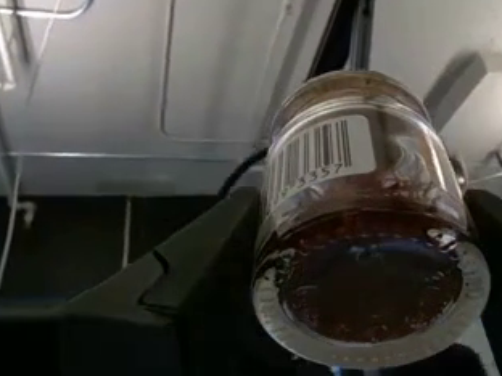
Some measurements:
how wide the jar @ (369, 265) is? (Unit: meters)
about 0.036 meters

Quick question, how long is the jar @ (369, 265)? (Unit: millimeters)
about 61 millimeters

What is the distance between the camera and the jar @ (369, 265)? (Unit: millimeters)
about 85 millimeters

